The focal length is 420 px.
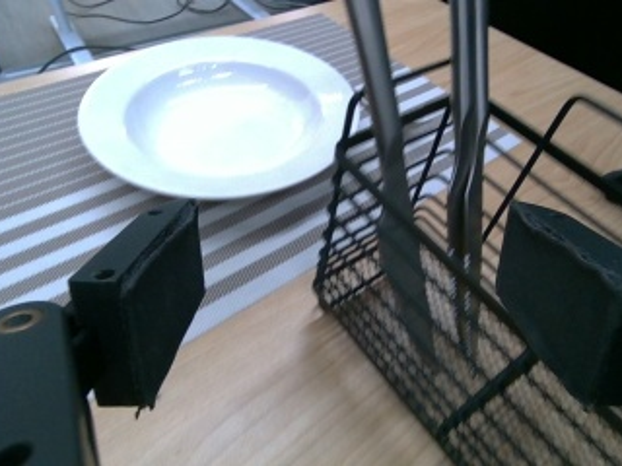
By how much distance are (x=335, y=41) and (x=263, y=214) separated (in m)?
0.274

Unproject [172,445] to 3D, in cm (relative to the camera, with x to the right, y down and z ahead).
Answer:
(-6.7, 10.3, 20.6)

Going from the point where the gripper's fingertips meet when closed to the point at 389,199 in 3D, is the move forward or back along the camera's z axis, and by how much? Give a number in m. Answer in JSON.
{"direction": "forward", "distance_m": 0.052}

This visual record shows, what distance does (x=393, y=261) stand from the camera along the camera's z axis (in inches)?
7.00

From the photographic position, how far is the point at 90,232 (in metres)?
0.285

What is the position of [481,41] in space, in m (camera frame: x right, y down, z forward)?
(0.065, -0.073, 0.158)

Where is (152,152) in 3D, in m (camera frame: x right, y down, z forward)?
(-0.118, -0.060, 0.318)

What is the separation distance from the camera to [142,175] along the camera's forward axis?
276 millimetres

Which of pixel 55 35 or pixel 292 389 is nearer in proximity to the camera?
pixel 292 389

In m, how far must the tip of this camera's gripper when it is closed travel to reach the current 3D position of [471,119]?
0.092

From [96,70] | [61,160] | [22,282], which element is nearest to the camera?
[22,282]

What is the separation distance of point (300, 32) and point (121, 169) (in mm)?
303

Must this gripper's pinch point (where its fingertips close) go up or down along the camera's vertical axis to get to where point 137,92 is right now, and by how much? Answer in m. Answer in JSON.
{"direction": "up", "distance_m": 0.109}

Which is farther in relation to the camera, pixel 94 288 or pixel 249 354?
pixel 249 354

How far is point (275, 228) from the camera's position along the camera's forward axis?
29.6 cm

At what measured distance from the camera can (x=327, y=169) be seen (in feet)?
1.107

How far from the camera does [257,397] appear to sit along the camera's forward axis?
0.729 feet

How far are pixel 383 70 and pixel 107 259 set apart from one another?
11.4 cm

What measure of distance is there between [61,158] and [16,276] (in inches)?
4.32

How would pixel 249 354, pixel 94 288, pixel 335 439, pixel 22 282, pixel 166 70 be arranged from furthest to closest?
pixel 166 70 → pixel 22 282 → pixel 249 354 → pixel 335 439 → pixel 94 288

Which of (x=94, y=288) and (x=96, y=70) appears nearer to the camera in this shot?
(x=94, y=288)

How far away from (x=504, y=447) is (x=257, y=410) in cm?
12.7

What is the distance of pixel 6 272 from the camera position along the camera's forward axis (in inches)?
10.34

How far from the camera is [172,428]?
8.30 inches

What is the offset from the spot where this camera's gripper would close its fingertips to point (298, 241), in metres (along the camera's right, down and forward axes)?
(-0.017, 0.011, 0.183)

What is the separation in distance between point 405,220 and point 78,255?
0.219m

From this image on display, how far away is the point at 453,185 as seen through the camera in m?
0.176
